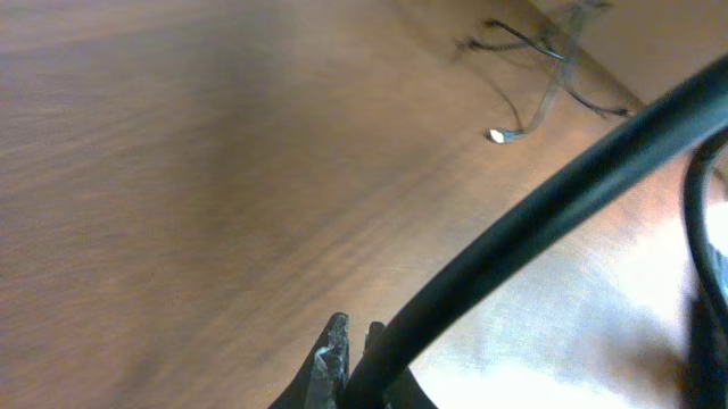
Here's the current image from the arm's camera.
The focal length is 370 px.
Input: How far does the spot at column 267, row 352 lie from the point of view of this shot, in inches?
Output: 8.7 inches
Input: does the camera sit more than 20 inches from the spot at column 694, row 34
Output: Yes
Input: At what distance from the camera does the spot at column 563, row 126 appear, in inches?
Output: 21.5 inches
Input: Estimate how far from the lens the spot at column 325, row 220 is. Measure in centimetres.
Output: 28.8 centimetres
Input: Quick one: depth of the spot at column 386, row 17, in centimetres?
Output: 49.6 centimetres
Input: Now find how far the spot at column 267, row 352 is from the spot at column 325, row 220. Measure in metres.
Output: 0.105 metres
